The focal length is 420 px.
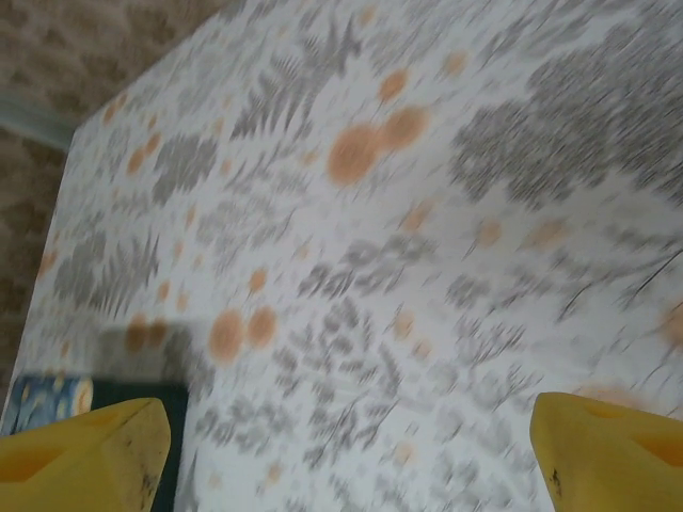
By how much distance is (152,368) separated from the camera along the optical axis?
38.5 cm

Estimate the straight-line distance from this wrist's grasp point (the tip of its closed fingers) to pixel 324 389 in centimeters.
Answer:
17.4

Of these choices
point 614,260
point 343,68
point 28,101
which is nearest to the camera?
point 614,260

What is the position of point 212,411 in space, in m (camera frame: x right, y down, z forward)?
(-0.101, 0.120, 0.319)

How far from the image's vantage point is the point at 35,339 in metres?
0.593

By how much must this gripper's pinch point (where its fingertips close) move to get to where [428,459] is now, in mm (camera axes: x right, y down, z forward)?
(41, 67, 116)

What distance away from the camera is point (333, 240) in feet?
0.943

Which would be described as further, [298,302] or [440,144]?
[298,302]

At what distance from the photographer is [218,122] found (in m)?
0.428

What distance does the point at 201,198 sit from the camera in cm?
40.9

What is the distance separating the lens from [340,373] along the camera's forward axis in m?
0.255

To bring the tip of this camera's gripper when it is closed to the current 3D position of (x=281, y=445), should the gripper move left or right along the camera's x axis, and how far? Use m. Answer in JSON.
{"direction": "left", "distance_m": 0.042}

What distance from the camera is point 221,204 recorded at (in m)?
0.385

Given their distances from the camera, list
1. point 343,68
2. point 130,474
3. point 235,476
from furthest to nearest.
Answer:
point 343,68 > point 235,476 > point 130,474

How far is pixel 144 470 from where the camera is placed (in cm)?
8.4

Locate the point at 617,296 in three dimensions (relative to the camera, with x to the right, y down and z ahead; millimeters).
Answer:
(118, 17, 178)

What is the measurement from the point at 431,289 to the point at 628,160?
0.366 ft

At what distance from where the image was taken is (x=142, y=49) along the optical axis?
2.001 feet

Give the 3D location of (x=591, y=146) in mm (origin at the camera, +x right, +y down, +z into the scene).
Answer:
(120, -53, 200)

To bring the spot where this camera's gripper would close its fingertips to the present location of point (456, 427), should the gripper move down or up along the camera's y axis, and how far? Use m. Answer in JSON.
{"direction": "down", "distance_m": 0.049}

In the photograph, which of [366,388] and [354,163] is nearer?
[366,388]

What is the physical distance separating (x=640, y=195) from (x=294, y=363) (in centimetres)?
21.6

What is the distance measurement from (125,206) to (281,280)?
0.318 metres

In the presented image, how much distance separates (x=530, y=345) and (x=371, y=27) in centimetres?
26.1

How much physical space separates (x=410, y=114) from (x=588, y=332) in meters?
0.170

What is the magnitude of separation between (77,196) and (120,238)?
0.208m

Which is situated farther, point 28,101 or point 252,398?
point 28,101
